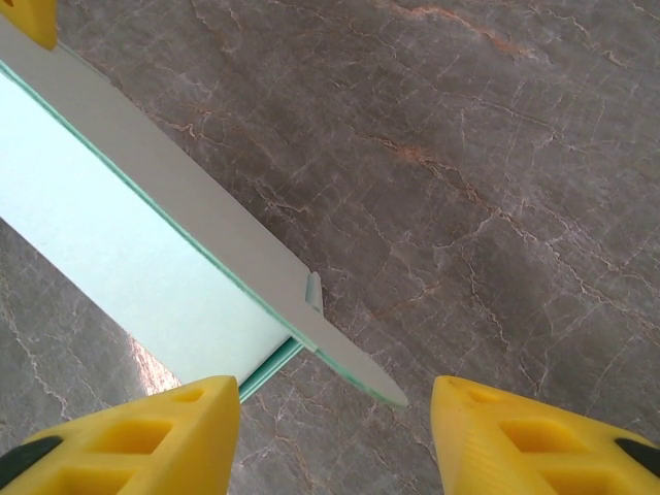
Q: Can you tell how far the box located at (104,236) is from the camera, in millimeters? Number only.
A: 109
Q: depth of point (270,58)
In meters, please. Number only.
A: 0.287
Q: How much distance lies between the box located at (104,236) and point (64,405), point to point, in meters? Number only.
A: 0.182
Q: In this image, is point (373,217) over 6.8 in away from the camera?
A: Yes.
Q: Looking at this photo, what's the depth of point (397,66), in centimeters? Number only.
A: 27.0
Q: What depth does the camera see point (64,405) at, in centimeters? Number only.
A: 23.2
